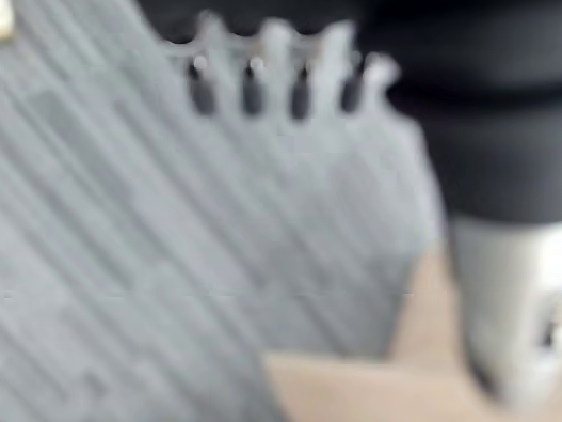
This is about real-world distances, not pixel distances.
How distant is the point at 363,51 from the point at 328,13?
0.97 inches

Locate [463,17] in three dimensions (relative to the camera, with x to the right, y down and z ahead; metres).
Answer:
(0.041, -0.044, 0.077)

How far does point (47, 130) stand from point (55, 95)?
0.195 feet

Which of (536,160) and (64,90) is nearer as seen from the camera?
(536,160)

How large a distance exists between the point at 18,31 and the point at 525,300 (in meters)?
0.708

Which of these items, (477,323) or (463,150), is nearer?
(463,150)

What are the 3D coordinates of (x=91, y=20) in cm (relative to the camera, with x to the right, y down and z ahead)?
(-31.5, -31.5, 57.3)

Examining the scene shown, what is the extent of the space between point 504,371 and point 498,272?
0.192ft

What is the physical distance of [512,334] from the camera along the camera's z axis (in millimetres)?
133

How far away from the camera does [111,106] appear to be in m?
0.557

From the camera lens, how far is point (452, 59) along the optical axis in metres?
0.084

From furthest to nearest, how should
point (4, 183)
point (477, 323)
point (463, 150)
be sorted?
point (4, 183)
point (477, 323)
point (463, 150)

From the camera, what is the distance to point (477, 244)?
119 millimetres

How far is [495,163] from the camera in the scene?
0.095 m

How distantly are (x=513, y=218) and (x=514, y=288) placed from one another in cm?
3.2

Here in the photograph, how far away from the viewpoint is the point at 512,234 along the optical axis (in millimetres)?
109

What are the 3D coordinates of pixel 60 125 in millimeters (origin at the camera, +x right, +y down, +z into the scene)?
(-337, -130, 522)

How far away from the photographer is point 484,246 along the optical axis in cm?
11.7

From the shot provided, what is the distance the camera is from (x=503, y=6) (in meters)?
0.072

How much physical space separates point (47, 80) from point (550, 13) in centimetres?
63.9

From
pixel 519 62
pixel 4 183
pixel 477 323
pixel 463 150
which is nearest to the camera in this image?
pixel 519 62

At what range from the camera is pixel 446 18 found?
0.080m

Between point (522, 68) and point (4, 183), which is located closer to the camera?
point (522, 68)
